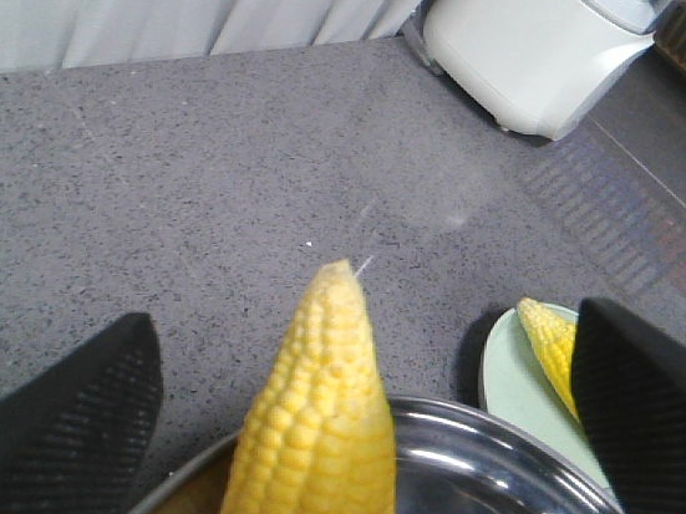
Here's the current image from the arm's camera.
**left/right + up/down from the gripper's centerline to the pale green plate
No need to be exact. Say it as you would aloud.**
right by ten centimetres / down by twenty-one centimetres

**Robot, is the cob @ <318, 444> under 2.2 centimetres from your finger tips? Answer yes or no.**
no

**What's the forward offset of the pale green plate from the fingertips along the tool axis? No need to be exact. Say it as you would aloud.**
twenty-three centimetres

